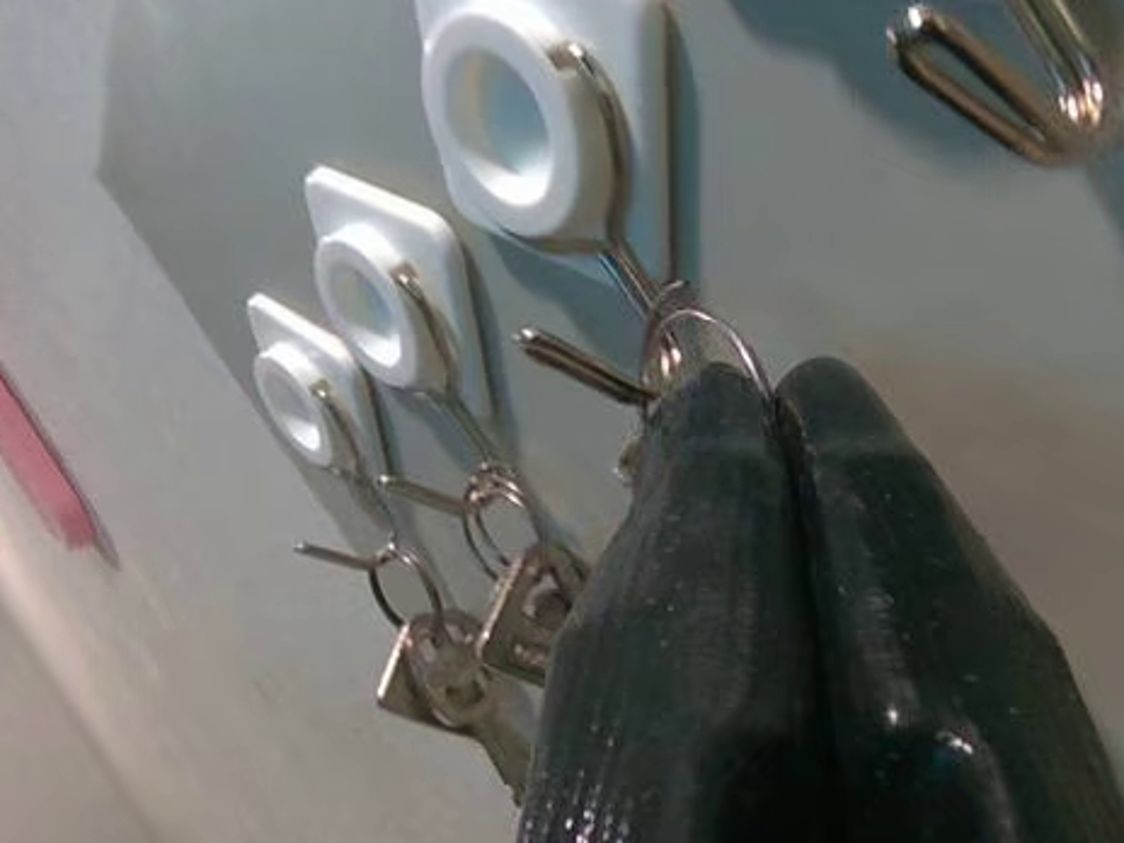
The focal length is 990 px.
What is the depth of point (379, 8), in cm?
13.9
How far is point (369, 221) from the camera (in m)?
0.162
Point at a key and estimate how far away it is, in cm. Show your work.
Position in the image: (541, 587)
Endpoints: (506, 671), (556, 547)
Size in pixels = √((556 − 506)² + (671 − 547)²) = 134 px
Real size ≈ 2.2 cm
Depth = focal length × real size ÷ size in pixels = 990 × 2.2 ÷ 134 = 16.3 cm
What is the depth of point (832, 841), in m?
0.062
